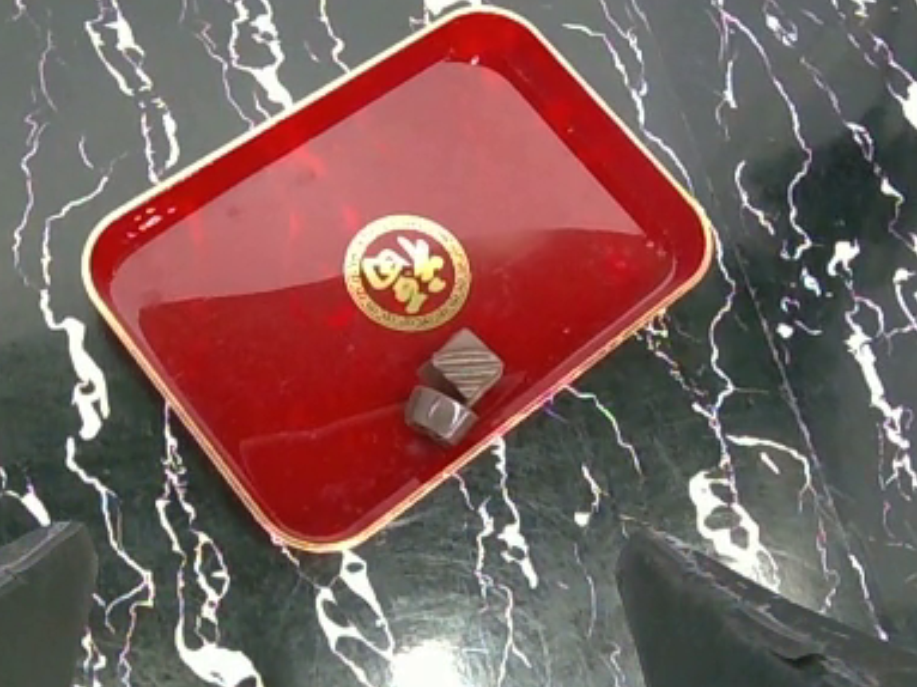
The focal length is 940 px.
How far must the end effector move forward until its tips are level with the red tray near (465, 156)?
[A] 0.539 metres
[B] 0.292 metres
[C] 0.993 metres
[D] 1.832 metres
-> B
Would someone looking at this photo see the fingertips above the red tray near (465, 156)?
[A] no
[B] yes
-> A
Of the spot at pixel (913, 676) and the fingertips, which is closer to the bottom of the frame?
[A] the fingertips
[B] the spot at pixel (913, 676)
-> B
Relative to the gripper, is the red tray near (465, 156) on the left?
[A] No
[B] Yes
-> A
